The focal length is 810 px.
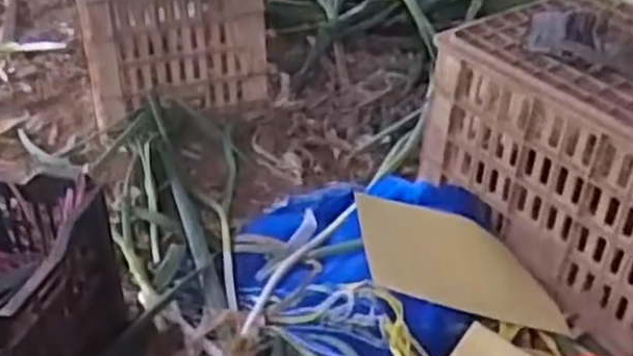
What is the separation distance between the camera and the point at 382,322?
3.296 feet

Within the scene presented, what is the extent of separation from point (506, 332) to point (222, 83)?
0.721 meters

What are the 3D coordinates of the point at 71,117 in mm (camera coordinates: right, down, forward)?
(-484, -120, 1562)

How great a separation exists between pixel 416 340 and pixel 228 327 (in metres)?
0.260

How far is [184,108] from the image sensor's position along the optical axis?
4.804 feet

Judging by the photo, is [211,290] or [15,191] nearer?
[15,191]

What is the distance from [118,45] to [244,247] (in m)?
0.436

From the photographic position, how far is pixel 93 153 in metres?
1.444

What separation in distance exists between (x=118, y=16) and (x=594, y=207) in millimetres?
817

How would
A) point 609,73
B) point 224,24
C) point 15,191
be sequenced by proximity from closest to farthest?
point 15,191 < point 609,73 < point 224,24

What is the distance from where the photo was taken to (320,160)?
1.438 metres

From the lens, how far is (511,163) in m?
1.150

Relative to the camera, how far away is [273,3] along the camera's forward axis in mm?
1879

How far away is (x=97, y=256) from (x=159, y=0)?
0.554m

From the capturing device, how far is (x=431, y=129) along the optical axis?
123.4 centimetres

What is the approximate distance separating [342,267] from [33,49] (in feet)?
3.216

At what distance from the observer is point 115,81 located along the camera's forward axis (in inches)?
55.85

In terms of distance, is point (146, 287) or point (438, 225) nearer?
point (438, 225)

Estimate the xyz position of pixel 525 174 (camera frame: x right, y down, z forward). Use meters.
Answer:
(0.282, -0.004, 1.127)

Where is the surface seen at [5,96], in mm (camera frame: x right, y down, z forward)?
(-633, -167, 1604)

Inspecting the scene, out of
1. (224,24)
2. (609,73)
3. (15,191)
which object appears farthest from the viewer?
(224,24)

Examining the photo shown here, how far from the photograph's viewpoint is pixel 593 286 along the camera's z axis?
1097 mm

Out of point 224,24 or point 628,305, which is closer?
point 628,305
